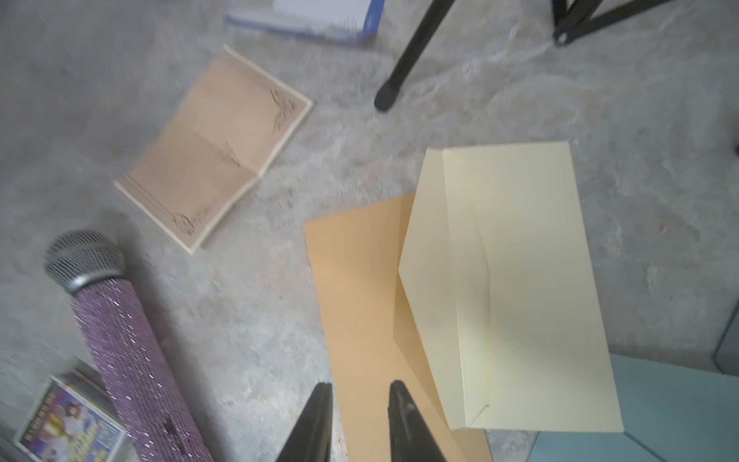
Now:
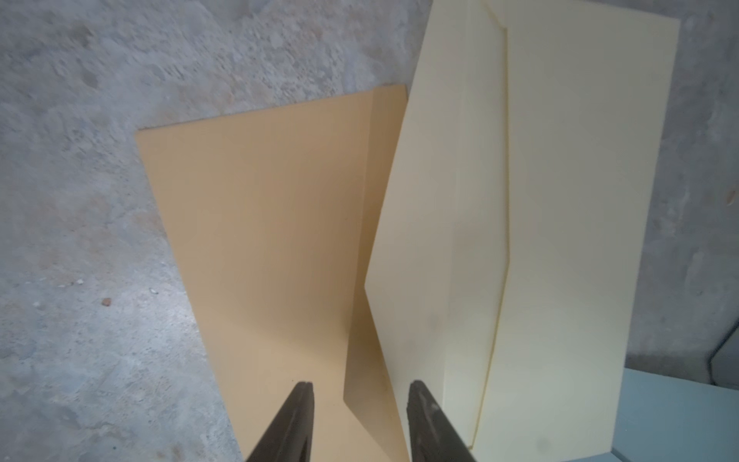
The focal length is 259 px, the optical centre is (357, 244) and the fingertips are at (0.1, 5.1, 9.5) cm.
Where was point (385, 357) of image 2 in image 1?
[418, 326]
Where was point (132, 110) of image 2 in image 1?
[303, 214]
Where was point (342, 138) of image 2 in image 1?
[388, 217]
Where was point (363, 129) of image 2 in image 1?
[398, 212]
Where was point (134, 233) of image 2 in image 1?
[297, 264]
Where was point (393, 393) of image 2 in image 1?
[423, 348]
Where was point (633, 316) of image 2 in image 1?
[606, 315]
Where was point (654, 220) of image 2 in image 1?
[598, 245]
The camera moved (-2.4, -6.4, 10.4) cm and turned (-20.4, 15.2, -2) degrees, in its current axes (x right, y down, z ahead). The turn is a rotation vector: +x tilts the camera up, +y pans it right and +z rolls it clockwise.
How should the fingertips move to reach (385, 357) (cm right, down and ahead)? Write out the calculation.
Match in image 1: (418, 326)
Lens distortion: small
With the camera's turn undone = (418, 326) rotated by (20.4, -15.2, 2) degrees = (345, 231)
Parallax in y = 231 - 357 = -126 px
Pixels from centre = 231 - 244 = -13 px
Depth = (focal length × move down - pixels from centre × move ahead) / parallax = (259 × (-6.4) - (-13) × 10.4) / (-126) = (-1657.6 - (-135.2)) / (-126) = -1522.4 / (-126) = 12.1 cm
Right of the camera ≈ 1.3 cm
Down from the camera ≈ 4.9 cm
Offset = (right, down, depth) - fingertips = (1.3, 4.9, 12.1) - (0.1, 5.1, 9.5) = (1.2, -0.2, 2.6) cm
Between the fingers? no
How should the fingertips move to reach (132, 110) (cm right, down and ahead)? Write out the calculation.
Match in image 1: (303, 214)
Lens distortion: small
With the camera's turn undone = (303, 214) rotated by (20.4, -15.2, 2) degrees = (215, 98)
Parallax in x = 215 - 132 = 83 px
Pixels from centre = 215 - 357 = -142 px
Depth = (focal length × move right - pixels from centre × move ahead) / parallax = (259 × (-2.4) - (-142) × 10.4) / 83 = (-621.6 - (-1476.8)) / 83 = 855.2 / 83 = 10.3 cm
Right of the camera ≈ -8.9 cm
Down from the camera ≈ -5.0 cm
Offset = (right, down, depth) - fingertips = (-8.9, -5.0, 10.3) - (0.1, 5.1, 9.5) = (-9.0, -10.1, 0.8) cm
Between the fingers? no
